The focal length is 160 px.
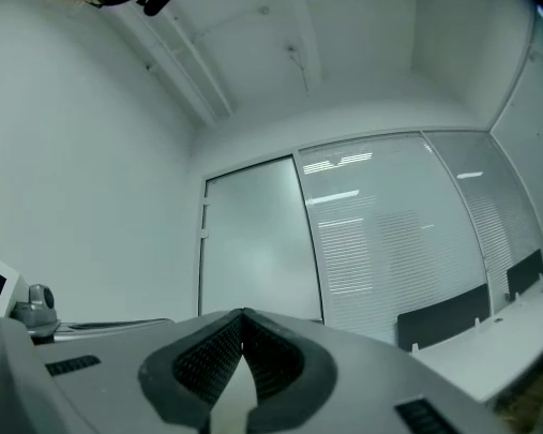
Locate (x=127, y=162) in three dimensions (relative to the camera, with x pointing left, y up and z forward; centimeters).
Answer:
(112.2, 46.7, 96.3)

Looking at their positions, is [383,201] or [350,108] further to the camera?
[350,108]

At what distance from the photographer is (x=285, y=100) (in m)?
1.825

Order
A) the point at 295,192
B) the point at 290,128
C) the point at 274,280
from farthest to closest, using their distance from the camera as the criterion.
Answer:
the point at 290,128, the point at 295,192, the point at 274,280

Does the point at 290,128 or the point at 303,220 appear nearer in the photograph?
the point at 303,220

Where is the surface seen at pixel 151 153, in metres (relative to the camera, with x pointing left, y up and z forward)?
(1.108, 0.627, 1.231)

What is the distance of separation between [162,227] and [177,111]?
64.33 inches

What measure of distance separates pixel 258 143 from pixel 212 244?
1.117m

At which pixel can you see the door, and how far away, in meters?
(256,254), 1.166 meters

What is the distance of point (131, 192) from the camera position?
96.0 cm

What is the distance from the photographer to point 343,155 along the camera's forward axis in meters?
1.309

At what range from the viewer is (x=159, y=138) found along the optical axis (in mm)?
1351

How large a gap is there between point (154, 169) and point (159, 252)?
77.2 centimetres

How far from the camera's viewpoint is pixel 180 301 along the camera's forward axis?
3.621 ft

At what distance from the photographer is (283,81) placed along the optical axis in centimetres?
190.9

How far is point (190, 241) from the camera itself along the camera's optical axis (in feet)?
4.334

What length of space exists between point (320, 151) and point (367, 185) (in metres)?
0.496

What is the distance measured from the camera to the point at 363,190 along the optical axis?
3.782 feet
